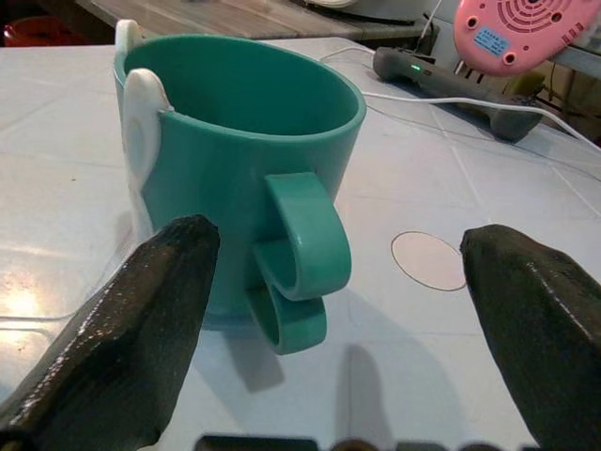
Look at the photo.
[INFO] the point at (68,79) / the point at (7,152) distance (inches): 4.5
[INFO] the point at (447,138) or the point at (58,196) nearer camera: point at (58,196)
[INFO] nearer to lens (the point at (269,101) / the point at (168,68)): point at (168,68)
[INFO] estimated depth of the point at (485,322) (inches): 3.5
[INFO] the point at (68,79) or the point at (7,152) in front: point at (7,152)
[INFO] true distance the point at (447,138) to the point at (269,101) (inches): 10.2
